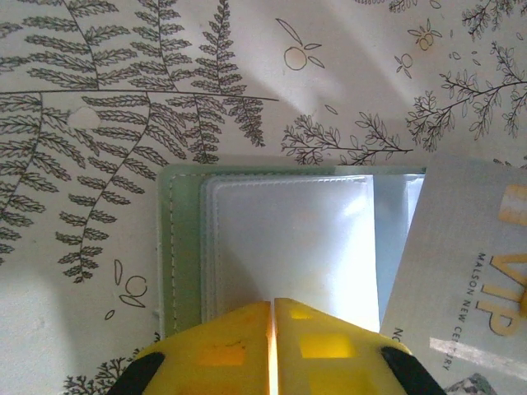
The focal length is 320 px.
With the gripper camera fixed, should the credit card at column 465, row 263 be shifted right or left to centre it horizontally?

left

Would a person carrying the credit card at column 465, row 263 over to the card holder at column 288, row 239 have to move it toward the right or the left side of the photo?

left

